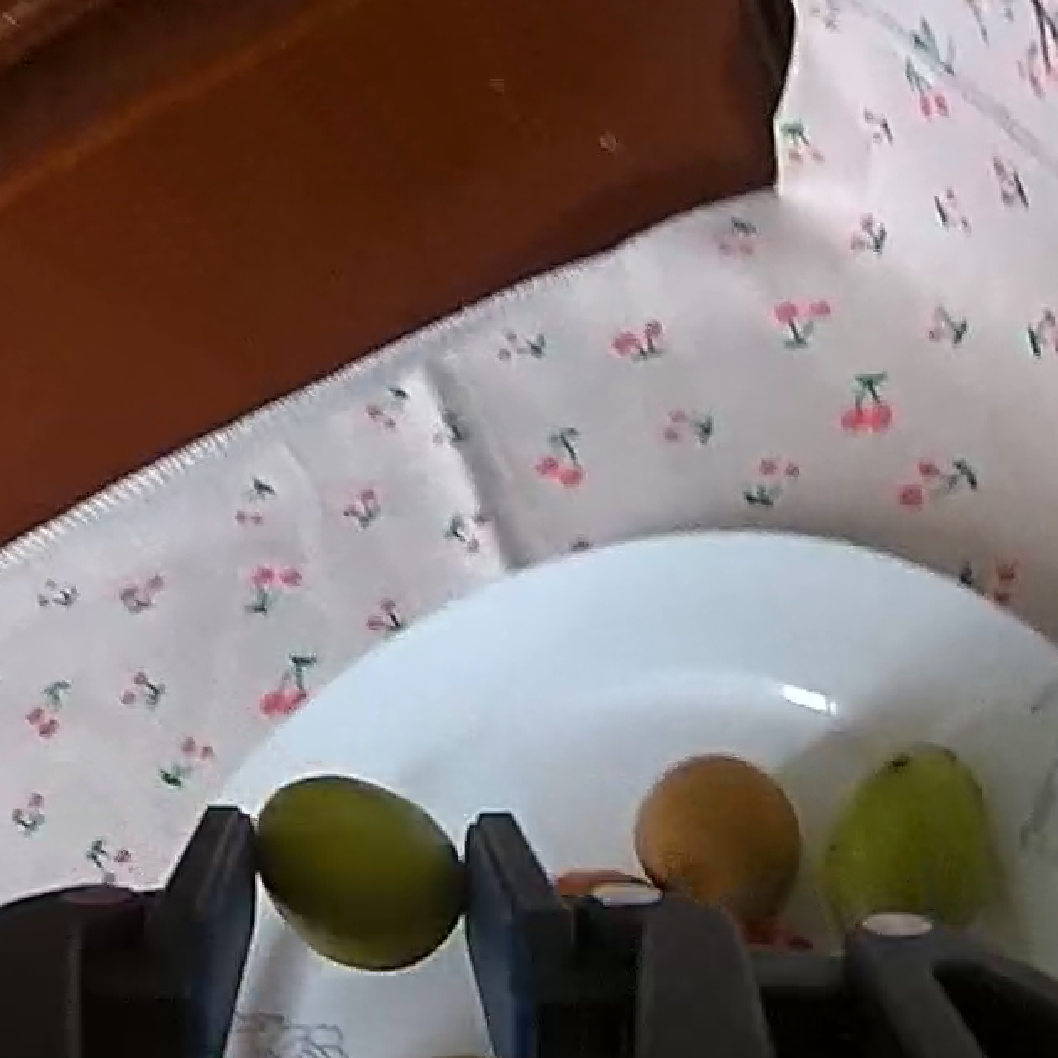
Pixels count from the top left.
In the photo, does the green fruit at (365, 875) lie right or left of the white plate at (551, 694)?
(a) left
(b) right
-> (a) left
With respect to the camera, is the white plate at (551, 694) moved farther or closer when it's brought to the green fruit at (365, 875)?
(a) farther
(b) closer
-> (b) closer
Do you think the green fruit at (365, 875) is narrow enough for the gripper fingers if they open to 0.51 in?
(a) No
(b) Yes
-> (a) No
